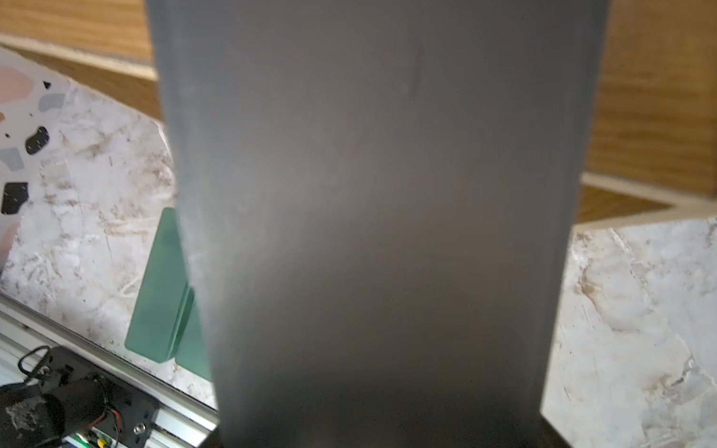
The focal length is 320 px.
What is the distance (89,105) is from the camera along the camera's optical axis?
22.18 inches

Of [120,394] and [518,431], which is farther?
[120,394]

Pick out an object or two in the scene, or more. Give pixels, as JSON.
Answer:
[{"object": "carried dark case", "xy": [380, 216]}]

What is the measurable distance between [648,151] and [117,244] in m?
0.64

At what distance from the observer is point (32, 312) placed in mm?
547

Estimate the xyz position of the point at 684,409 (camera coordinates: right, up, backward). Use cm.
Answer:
(37.6, -19.9, -33.2)

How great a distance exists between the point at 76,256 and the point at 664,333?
83.1 centimetres

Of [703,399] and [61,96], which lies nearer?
[703,399]

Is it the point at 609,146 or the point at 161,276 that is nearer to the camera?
the point at 609,146

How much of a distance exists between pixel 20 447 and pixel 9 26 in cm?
44.5

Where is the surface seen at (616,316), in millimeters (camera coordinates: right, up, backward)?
(311, -104, -357)

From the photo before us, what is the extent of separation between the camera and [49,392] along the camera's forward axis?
1.457ft

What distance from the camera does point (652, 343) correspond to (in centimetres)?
34.5

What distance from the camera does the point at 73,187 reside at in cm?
55.7

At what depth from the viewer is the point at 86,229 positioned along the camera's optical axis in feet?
1.79

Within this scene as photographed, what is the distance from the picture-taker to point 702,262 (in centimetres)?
33.9

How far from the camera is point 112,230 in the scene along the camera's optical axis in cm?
53.3

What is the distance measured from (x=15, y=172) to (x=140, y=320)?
0.36m
